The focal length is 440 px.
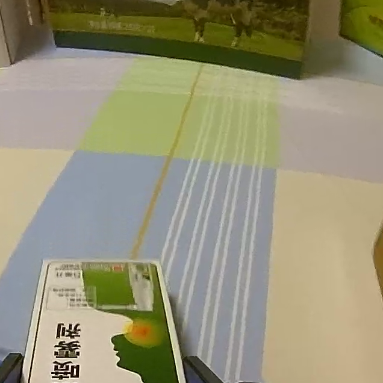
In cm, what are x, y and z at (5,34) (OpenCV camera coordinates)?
(-18.3, -16.9, 42.2)

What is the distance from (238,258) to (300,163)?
105mm

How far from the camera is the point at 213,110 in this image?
1.218ft

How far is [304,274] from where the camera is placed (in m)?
0.24

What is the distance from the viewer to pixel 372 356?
203 millimetres

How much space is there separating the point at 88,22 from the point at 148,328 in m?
0.39

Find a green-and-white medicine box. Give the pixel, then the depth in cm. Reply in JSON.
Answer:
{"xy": [110, 371], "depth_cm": 12.0}

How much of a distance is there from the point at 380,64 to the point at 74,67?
33.9cm

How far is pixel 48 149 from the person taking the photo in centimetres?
32.4

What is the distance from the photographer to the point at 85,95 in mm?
386

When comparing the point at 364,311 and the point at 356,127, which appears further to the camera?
the point at 356,127

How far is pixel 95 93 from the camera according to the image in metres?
0.39

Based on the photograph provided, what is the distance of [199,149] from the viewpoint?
1.074 ft

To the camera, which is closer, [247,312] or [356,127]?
[247,312]

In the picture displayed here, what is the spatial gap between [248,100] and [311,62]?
0.13 meters

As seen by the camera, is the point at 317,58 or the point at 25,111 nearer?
the point at 25,111

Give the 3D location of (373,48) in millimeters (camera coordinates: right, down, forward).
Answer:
(224, -176, 497)

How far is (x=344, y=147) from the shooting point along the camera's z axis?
0.34 meters
